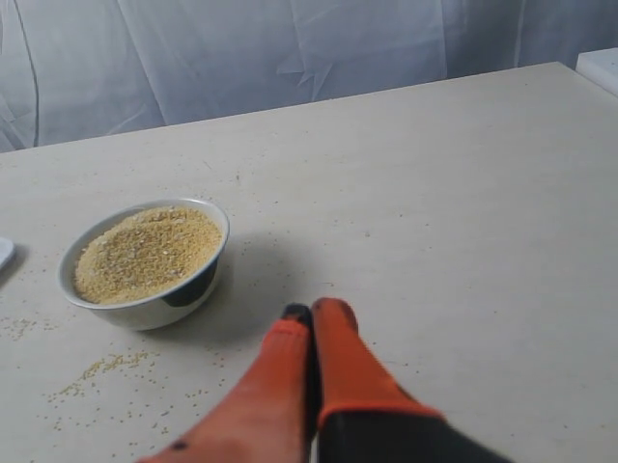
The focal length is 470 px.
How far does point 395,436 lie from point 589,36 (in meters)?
0.844

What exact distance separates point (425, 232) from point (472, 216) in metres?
0.046

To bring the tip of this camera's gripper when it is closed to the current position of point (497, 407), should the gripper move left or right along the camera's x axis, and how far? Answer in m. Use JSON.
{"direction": "right", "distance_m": 0.107}

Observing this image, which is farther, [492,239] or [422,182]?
[422,182]

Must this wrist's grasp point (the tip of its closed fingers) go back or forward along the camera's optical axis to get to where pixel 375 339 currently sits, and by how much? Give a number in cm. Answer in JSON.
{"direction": "forward", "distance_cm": 20.4}

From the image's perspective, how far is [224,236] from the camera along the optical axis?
1.149ft

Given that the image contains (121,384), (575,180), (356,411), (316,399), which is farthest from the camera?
(575,180)

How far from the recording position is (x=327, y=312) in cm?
11.0

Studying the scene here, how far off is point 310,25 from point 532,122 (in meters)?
0.356

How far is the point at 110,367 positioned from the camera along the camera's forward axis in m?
0.337

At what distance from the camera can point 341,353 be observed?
91 millimetres

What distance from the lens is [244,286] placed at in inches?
15.10

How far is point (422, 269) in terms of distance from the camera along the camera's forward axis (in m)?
0.370

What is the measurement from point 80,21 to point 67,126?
0.187 metres

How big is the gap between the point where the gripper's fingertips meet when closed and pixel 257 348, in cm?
22.3

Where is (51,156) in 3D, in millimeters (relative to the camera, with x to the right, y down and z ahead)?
(-347, -74, 651)

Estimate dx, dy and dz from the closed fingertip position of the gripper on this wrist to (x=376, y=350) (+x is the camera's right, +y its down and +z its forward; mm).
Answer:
(44, 59, 197)

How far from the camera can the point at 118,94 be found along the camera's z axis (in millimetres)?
776

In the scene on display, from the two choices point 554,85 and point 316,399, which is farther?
point 554,85

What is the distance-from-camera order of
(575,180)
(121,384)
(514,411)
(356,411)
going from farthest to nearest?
1. (575,180)
2. (121,384)
3. (514,411)
4. (356,411)

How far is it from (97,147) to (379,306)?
0.486 metres

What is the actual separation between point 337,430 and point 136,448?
26.5cm

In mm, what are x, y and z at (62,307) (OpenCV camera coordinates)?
(-203, 79, 397)

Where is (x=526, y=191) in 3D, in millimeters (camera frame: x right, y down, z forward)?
(197, -18, 432)

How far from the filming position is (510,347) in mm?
304

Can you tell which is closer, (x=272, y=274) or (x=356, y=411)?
(x=356, y=411)

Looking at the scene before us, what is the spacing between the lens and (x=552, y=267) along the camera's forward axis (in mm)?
354
